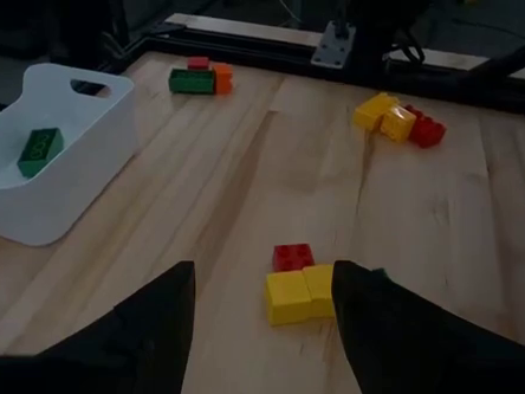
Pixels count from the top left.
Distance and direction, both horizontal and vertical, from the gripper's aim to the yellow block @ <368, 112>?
16.4 centimeters to the right, then 1.1 centimeters up
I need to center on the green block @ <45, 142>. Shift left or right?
left
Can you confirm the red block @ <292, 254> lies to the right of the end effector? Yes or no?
yes
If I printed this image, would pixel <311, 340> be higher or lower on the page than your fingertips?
lower
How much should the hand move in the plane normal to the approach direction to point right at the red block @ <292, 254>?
4.0 centimeters to the right, then 9.0 centimeters down
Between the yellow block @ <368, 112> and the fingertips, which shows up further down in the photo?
the fingertips
